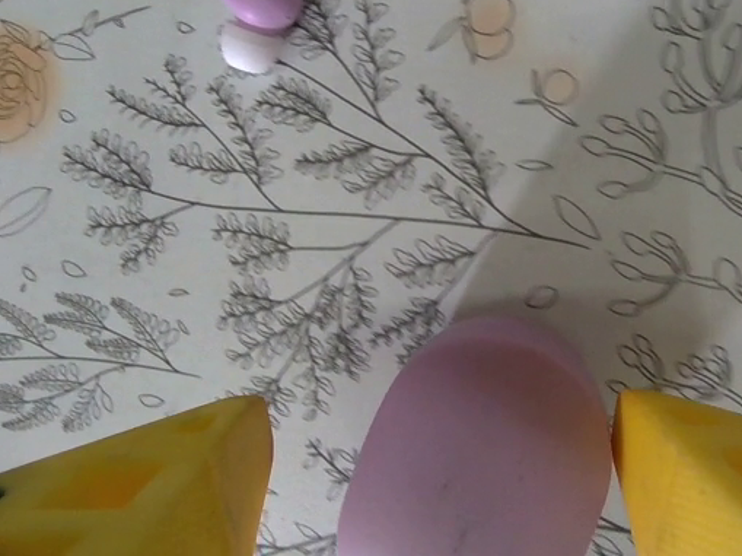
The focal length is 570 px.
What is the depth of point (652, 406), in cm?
8.3
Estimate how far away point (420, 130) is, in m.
0.118
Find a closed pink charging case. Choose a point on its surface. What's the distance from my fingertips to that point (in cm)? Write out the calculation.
Where the fingertips would meet: pixel (442, 422), depth: about 9.3 cm
Closed pink charging case: pixel (475, 447), depth: about 8.8 cm
Ahead = object depth - fingertip depth = 8.8 - 9.3 = -0.5 cm
Right of the fingertips: about 0.5 cm
Down from the fingertips: about 0.2 cm
Distance = sqrt(ahead^2 + right^2 + down^2) = sqrt((-0.5)^2 + 0.5^2 + 0.2^2) = 0.7 cm
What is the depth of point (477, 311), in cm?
11.7
